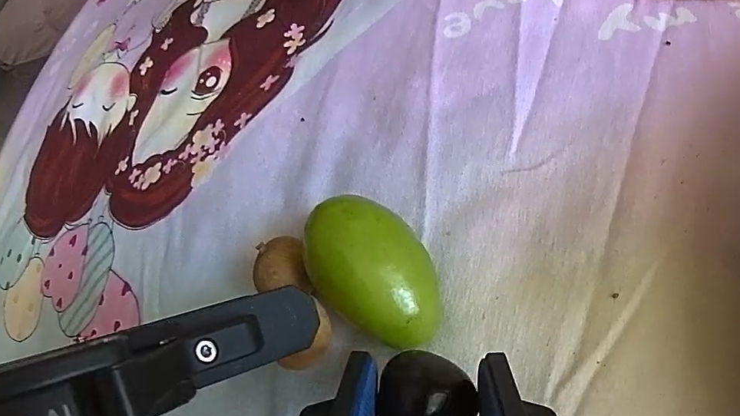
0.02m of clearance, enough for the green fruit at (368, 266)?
no
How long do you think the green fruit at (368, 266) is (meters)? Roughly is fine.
Around 0.05m long.
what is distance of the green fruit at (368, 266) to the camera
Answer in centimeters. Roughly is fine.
Roughly 14cm.
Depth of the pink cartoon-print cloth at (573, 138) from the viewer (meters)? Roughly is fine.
Around 0.15m.
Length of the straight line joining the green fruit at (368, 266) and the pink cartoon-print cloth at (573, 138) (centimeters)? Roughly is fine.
I get 8cm.
